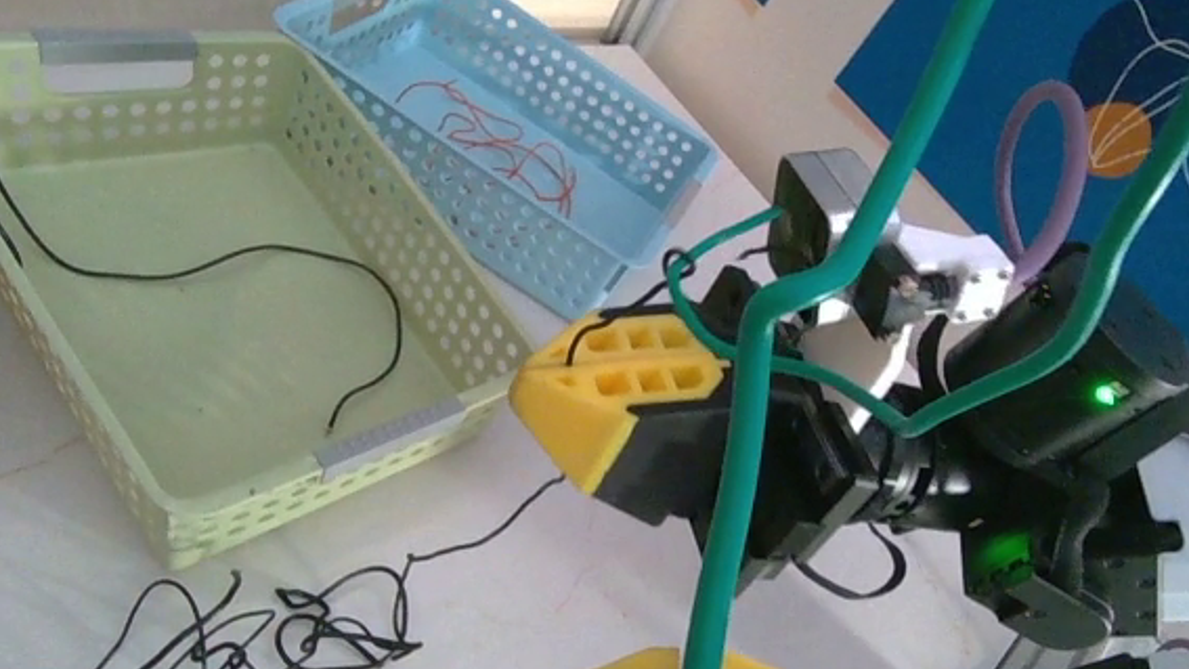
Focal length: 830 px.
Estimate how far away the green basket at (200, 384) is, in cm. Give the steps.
Real size: about 29.1 cm
Opposite edges: (91, 33), (365, 485)
Size in pixels = sqrt((365 - 91)^2 + (485 - 33)^2) = 529 px
Distance from the camera = focal length * real size / size in pixels = 830 * 29.1 / 529 = 45.7 cm
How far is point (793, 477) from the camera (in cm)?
26.0
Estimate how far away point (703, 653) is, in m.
0.073
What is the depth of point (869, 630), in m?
0.580
